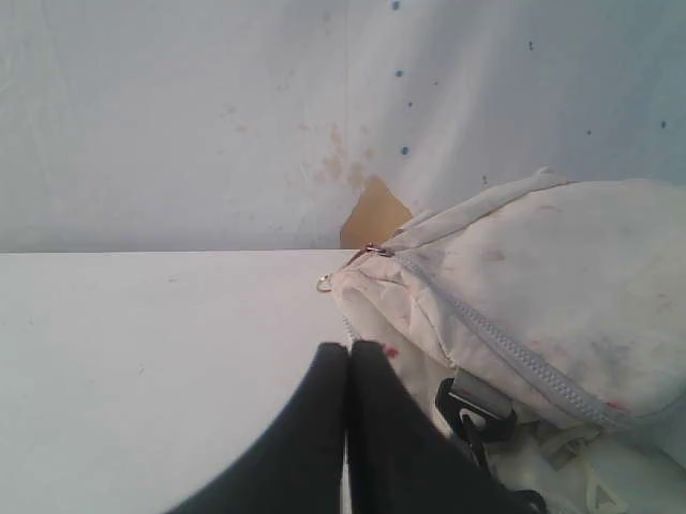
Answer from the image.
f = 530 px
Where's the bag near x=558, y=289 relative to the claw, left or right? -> right
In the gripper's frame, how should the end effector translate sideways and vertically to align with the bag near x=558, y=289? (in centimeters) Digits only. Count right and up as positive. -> [15.6, -10.1]
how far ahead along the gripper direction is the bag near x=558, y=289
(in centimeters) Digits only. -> 24.4
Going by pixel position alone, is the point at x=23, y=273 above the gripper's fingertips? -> yes
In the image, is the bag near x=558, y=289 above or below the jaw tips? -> above
